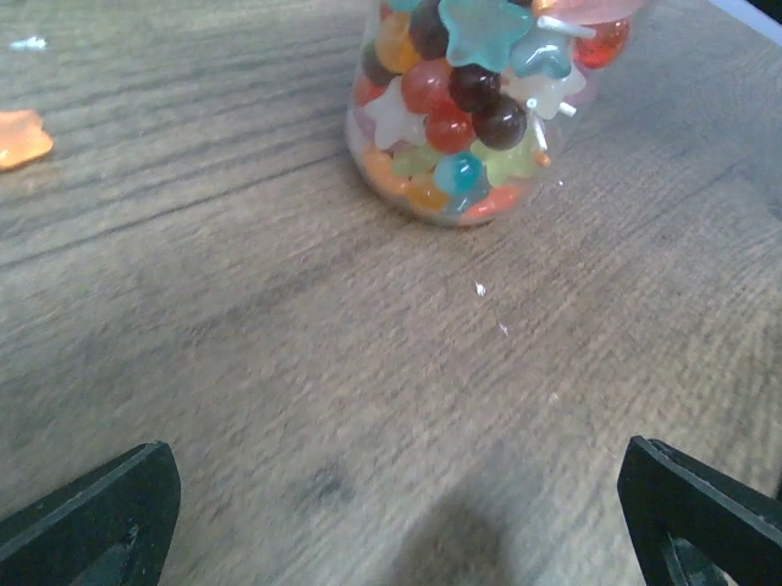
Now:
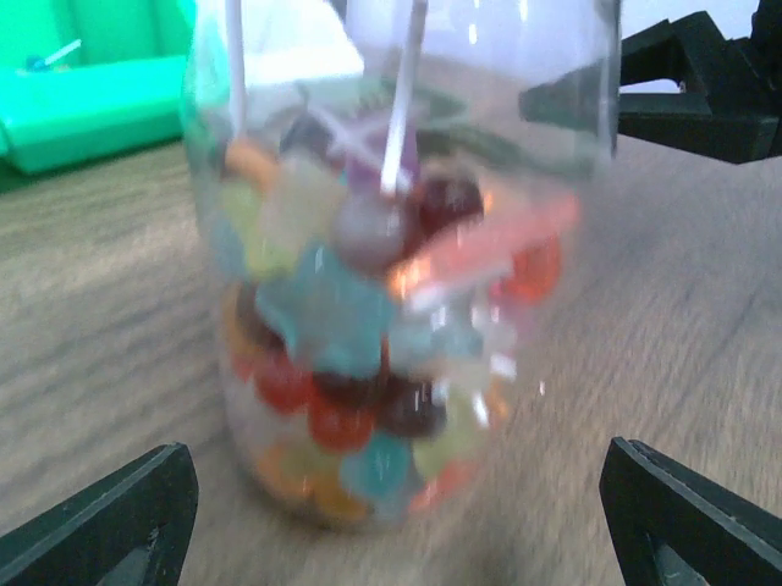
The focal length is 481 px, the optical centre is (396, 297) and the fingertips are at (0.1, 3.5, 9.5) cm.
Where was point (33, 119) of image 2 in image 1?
out of view
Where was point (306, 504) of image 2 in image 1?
[402, 199]
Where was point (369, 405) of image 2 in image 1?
[474, 116]
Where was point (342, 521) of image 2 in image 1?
[424, 215]
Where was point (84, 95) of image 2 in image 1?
out of view
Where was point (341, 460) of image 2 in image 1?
[440, 161]
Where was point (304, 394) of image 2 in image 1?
[436, 98]
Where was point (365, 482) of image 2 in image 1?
[451, 183]
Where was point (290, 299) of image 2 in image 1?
[463, 6]
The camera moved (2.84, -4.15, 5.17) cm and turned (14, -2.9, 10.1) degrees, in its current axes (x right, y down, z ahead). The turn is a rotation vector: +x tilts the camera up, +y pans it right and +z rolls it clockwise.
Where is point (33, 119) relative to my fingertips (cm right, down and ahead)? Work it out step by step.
Match in image 1: out of view, so can't triangulate
Depth ≈ 19.9 cm
Right of the camera ≈ -15.2 cm
Down from the camera ≈ -7.5 cm
From the fingertips = (right, down, depth) − fingertips = (-15.2, -7.5, 19.9) − (0.1, 3.5, 9.5) = (-15.3, -11.0, 10.4) cm
Between the fingers? no
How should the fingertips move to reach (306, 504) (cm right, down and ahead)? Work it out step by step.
Match in image 1: (402, 199)
Lens distortion: small
Corrected for the turn = (402, 199) rotated by (-14, 2.9, -10.1) degrees = (419, 316)
Disparity in y = 316 − 504 = -188 px
Pixels from centre = 316 − 297 = 19 px
Depth = (focal length × move down − pixels from centre × move ahead) / disparity = (481 × (-4.15) − 19 × 5.17) / (-188) = (-1996.15 − 98.23) / (-188) = -2094.38 / (-188) = 11.1 cm
Right of the camera = (x − centre x) × depth / focal length = (306 − 396) × 11.1 / 481 = -2.1 cm
Down from the camera = (y − centre y) × depth / focal length = (504 − 297) × 11.1 / 481 = 4.8 cm
From the fingertips = (right, down, depth) − fingertips = (-2.1, 4.8, 11.1) − (0.1, 3.5, 9.5) = (-2.2, 1.3, 1.6) cm
Between the fingers? no
